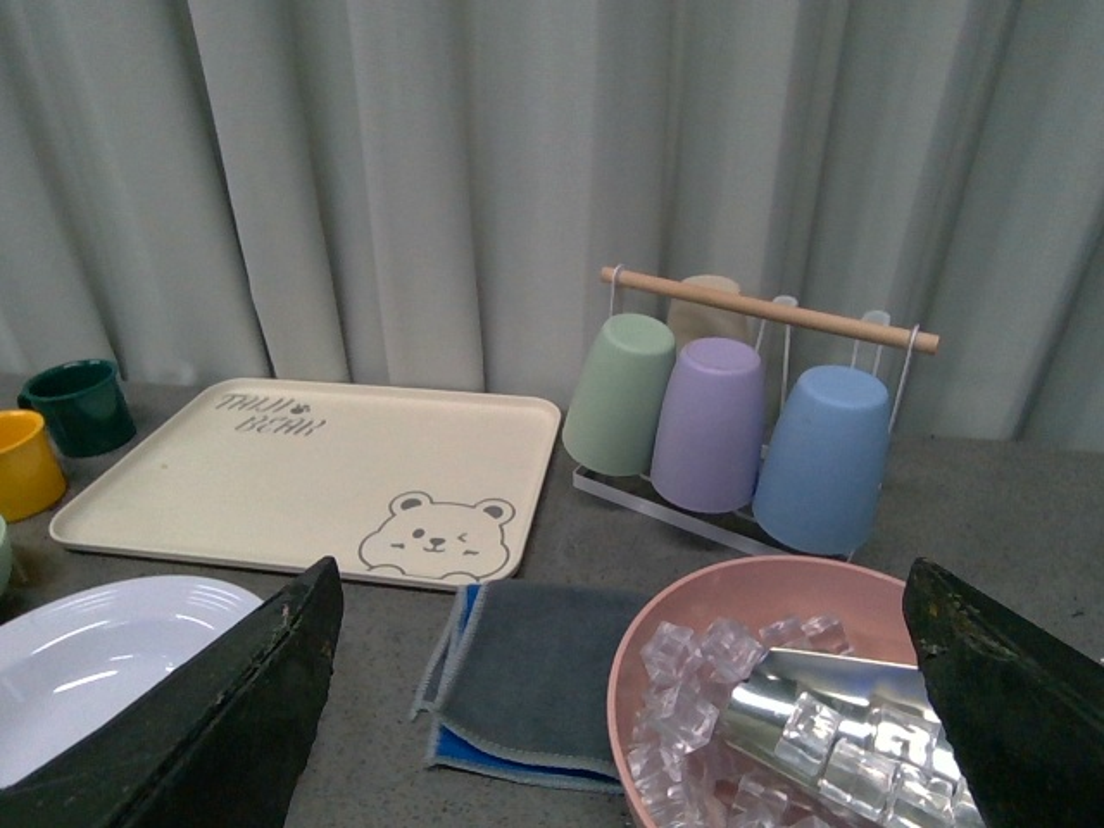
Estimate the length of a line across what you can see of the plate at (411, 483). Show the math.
Real size: about 38.7 cm
Edge pixels: (118, 462), (537, 497)
Apparent size = sqrt((537 - 118)^2 + (497 - 462)^2) = 420 px
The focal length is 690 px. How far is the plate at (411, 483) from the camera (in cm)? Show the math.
Depth = focal length * real size / apparent size = 690 * 38.7 / 420 = 63.6 cm
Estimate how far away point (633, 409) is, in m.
0.49
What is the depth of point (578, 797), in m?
0.36
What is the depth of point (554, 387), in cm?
71.7
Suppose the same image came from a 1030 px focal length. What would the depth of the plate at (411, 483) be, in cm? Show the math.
Depth = focal length * real size / apparent size = 1030 * 38.7 / 420 = 94.9 cm
